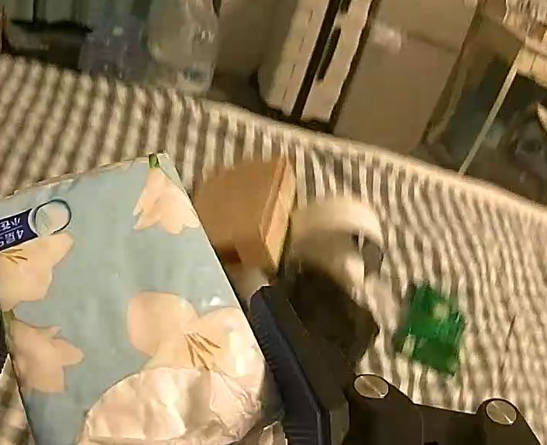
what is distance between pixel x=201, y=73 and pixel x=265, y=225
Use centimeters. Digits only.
133.2
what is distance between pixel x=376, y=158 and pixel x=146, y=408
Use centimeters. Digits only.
47.0
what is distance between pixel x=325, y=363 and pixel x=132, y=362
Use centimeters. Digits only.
3.8
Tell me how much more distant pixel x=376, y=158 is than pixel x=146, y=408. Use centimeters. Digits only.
43.7
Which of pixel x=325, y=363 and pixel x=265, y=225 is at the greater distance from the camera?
pixel x=265, y=225
